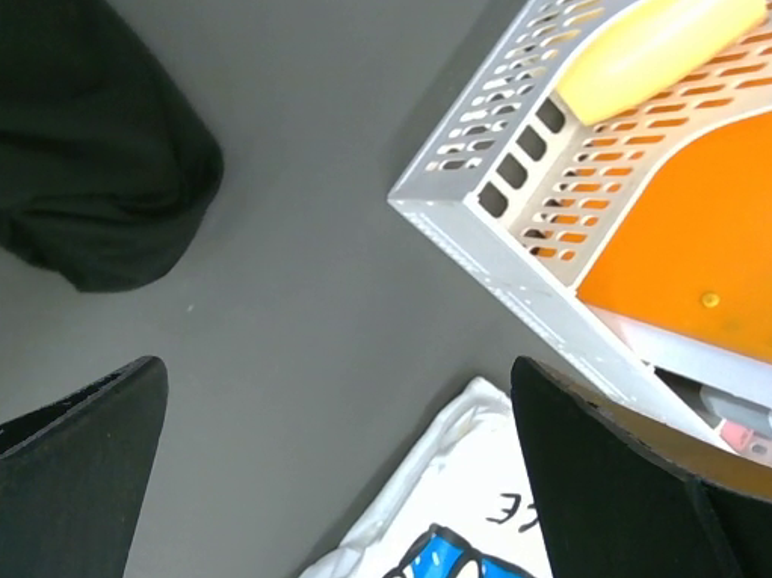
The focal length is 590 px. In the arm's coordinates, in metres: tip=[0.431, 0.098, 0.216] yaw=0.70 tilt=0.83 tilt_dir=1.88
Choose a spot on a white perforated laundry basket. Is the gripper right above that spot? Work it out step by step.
White perforated laundry basket: at (521, 192)
Going straight down, the gripper lands at: (203, 284)
Gap right in the image ≈ 0.205 m
Gap up in the image ≈ 0.057 m
Image right, in the arm's axes = (cos(yaw), sin(yaw)) = (cos(0.70), sin(0.70)) = (0.765, 0.644)
Image up, in the arm's axes = (-sin(yaw), cos(yaw)) = (-0.644, 0.765)
Move = gap right · image right + gap up · image up = 0.205 · (0.765, 0.644) + 0.057 · (-0.644, 0.765) = (0.120, 0.176) m
Target = tip + move = (0.431, 0.098) + (0.120, 0.176) = (0.551, 0.274) m
Distance to move = √(0.120² + 0.176²) = 0.213 m
Lined up (within 0.02 m)? 0.213 ≥ 0.02, so no
